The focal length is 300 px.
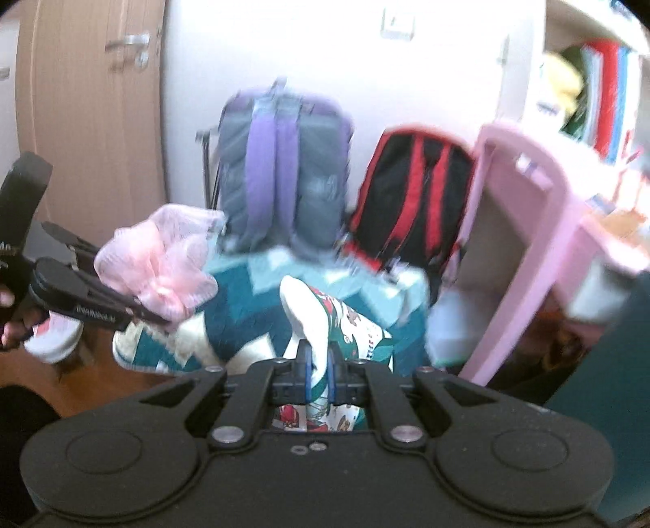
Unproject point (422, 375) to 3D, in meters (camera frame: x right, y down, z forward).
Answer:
(0.031, 0.031, 0.086)

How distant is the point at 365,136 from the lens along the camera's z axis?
28.66 inches

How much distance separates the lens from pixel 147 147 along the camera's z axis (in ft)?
2.613

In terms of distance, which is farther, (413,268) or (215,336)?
(413,268)

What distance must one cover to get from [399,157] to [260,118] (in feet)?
1.122

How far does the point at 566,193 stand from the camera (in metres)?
0.251

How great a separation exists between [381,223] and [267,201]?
285 millimetres

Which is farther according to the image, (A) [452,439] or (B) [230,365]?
(B) [230,365]

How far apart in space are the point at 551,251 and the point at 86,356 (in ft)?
4.177

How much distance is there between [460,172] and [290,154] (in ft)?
1.350

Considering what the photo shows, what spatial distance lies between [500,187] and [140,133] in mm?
1025

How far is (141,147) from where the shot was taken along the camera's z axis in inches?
31.31

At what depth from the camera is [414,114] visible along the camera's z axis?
66.6cm

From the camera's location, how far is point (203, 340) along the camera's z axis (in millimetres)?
545

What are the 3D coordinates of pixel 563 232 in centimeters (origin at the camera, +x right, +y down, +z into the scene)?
(28.4, -5.0, 26.7)

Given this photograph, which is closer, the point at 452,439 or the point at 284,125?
the point at 452,439

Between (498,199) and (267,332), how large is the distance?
555 millimetres

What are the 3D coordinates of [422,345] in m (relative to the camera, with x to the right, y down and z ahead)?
(0.204, 0.140, 0.572)

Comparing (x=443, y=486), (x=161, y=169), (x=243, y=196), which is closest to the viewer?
(x=443, y=486)

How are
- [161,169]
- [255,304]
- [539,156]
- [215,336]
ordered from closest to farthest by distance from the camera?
[539,156] → [215,336] → [255,304] → [161,169]

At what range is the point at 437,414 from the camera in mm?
68

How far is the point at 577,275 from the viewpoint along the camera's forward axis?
0.254 metres

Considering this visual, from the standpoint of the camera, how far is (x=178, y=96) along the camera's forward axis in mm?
768
